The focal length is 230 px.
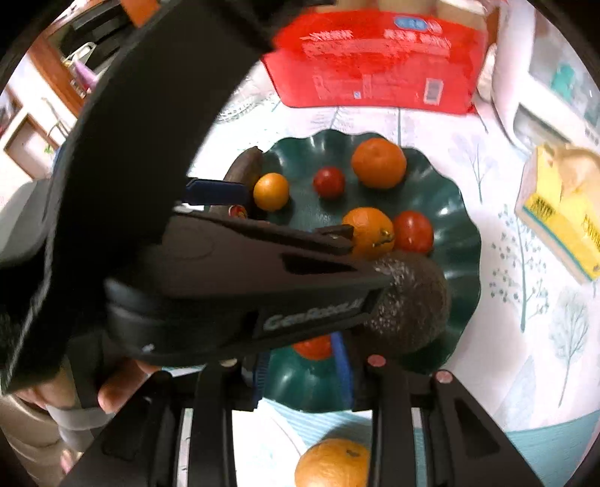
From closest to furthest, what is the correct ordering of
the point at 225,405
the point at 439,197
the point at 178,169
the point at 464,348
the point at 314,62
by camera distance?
the point at 178,169 → the point at 225,405 → the point at 464,348 → the point at 439,197 → the point at 314,62

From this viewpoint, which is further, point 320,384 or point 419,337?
point 320,384

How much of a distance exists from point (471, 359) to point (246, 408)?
16.2 centimetres

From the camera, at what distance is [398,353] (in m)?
0.103

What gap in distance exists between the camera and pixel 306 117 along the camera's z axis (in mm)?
266

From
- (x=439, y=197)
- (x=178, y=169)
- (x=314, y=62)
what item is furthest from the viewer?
(x=314, y=62)

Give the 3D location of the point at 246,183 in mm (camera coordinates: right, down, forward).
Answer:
(-46, -64, 186)

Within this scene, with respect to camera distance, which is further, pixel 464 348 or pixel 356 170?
pixel 356 170

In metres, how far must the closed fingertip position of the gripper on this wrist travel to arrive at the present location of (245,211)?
0.108

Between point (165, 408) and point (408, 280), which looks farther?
point (408, 280)

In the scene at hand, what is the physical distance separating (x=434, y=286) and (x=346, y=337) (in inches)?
2.01

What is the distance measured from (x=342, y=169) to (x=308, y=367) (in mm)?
174

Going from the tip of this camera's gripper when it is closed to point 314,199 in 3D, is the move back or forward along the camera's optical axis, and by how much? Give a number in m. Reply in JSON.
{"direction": "forward", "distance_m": 0.071}

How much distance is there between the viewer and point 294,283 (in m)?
0.051

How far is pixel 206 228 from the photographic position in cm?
5.6

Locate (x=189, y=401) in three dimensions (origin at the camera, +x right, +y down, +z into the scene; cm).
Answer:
(-4.0, 5.1, 6.2)

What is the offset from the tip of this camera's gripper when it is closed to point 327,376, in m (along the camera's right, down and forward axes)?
(0.017, 0.043, 0.009)

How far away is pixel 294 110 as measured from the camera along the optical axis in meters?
0.280

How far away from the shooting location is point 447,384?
60mm

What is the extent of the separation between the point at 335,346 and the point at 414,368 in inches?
2.56

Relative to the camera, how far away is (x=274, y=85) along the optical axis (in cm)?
25.6

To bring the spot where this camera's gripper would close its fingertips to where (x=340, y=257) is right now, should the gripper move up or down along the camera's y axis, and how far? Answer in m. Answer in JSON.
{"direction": "up", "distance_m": 0.036}

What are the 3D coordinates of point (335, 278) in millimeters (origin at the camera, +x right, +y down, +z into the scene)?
(9, 5, 60)

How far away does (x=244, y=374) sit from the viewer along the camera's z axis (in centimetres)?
7.3

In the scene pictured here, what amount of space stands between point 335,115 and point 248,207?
181 millimetres

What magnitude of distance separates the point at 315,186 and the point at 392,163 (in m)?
0.068

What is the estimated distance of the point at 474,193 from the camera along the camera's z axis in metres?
0.173
